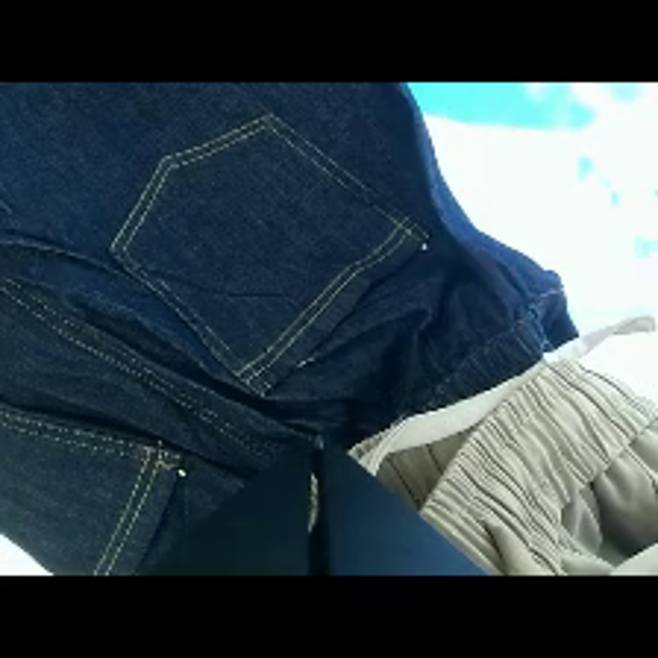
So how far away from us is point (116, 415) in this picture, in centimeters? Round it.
Its depth is about 36 cm.
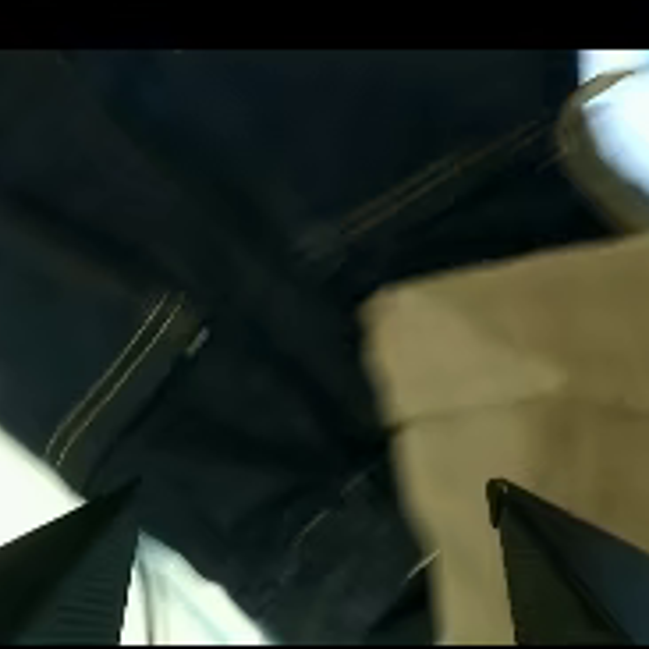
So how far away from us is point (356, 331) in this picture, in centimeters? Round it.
Its depth is about 34 cm.
